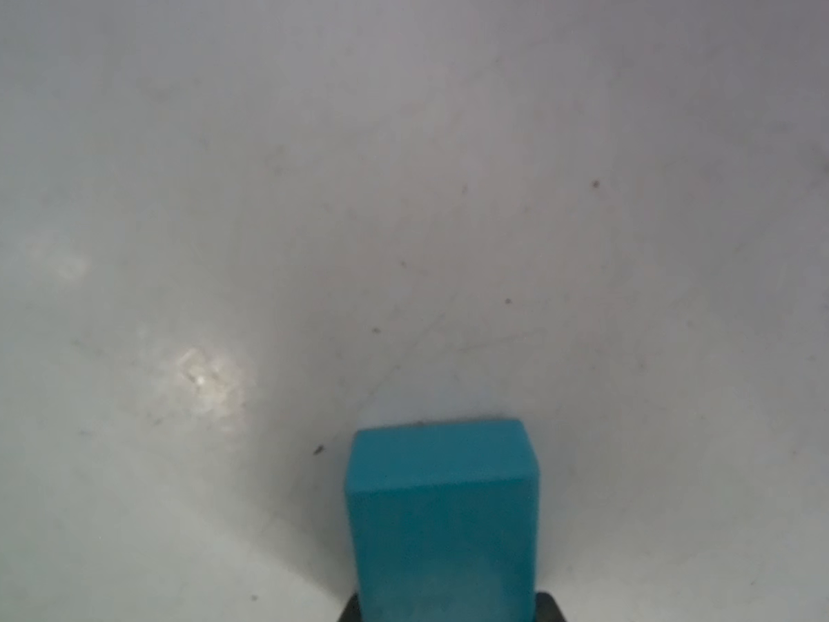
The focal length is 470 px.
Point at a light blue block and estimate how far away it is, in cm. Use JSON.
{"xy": [439, 484], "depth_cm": 6.9}
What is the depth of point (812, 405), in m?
0.091
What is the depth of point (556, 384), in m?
0.081
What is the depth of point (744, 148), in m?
0.069
